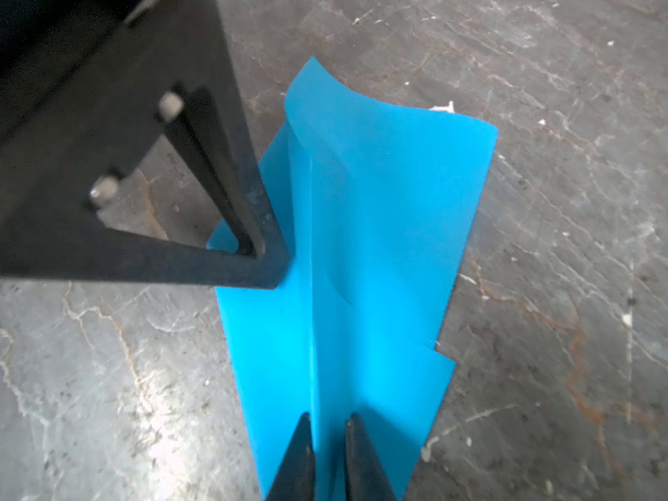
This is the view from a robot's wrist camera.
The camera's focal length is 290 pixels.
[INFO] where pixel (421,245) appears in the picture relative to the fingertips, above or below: Above
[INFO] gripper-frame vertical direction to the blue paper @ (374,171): Up
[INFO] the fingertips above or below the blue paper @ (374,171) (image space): Below
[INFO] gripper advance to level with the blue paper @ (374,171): 7 centimeters
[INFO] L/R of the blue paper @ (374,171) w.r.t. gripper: Right
